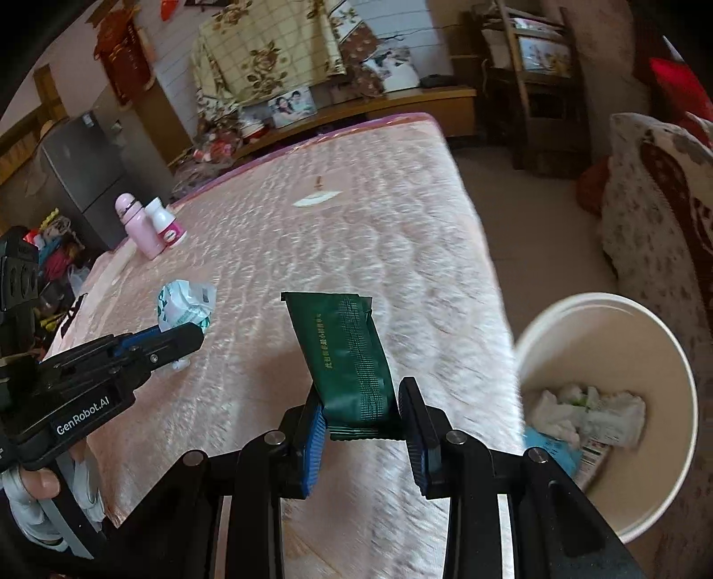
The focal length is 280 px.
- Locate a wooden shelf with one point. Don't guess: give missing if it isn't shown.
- (388, 100)
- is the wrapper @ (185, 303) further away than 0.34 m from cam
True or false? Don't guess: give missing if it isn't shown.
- false
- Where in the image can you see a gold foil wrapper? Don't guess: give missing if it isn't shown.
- missing
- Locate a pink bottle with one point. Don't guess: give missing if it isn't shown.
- (141, 230)
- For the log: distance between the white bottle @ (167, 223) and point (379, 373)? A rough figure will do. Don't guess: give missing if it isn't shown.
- My estimate is 0.52 m.
